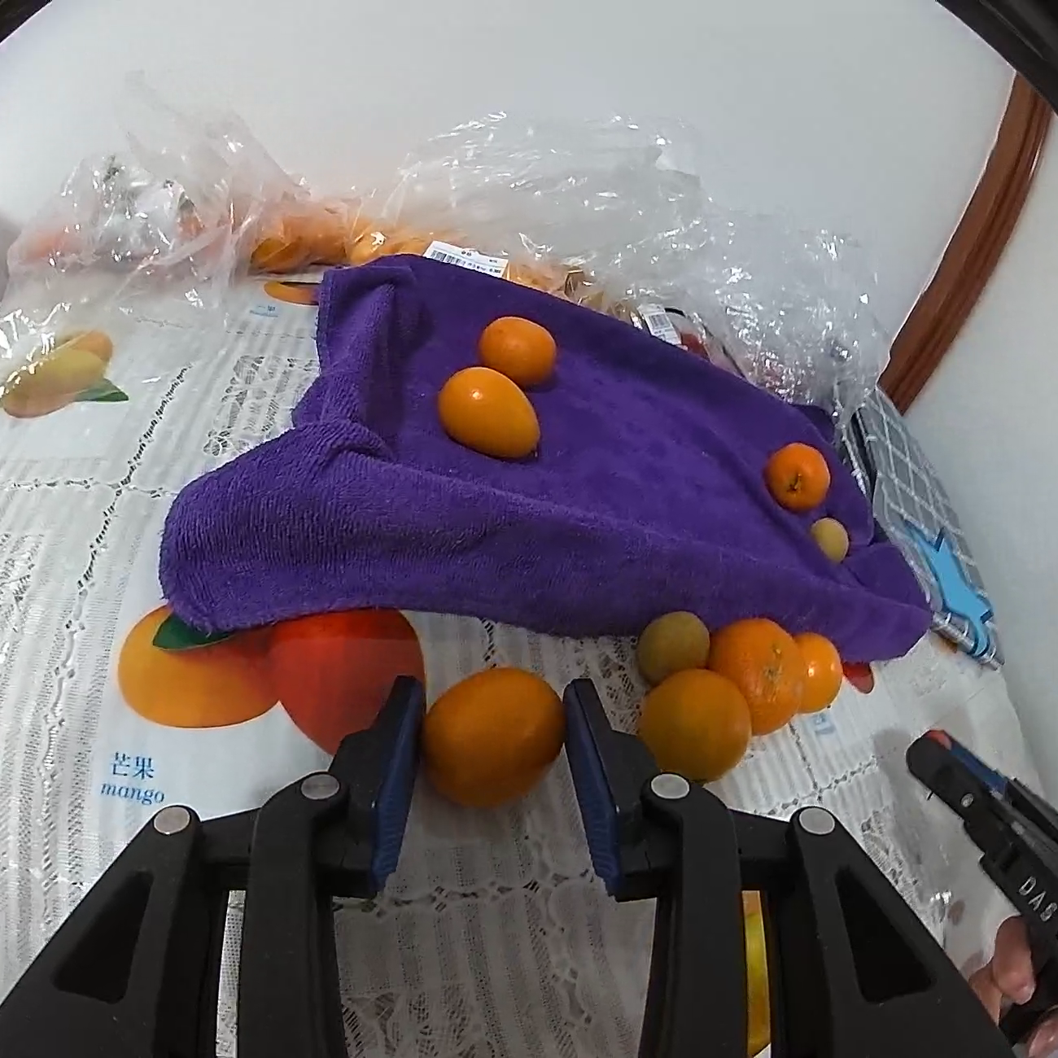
> If you slide a sheet of paper up over the printed photo from its bottom edge, which of the small orange near 752,652 or the orange oval fruit near 485,413 gets hidden first?
Options: the small orange | the orange oval fruit
the small orange
> To put a marker next to the orange oval fruit near 485,413 on the side nearest the small orange near 752,652, should it go on the left or right of the orange oval fruit near 485,413 in the photo?
Options: left | right
right
> For a viewer looking at a mirror reflection of this photo, which item sits on the left-hand side, the small orange near 752,652 or the orange oval fruit near 485,413?
Options: the small orange | the orange oval fruit
the small orange
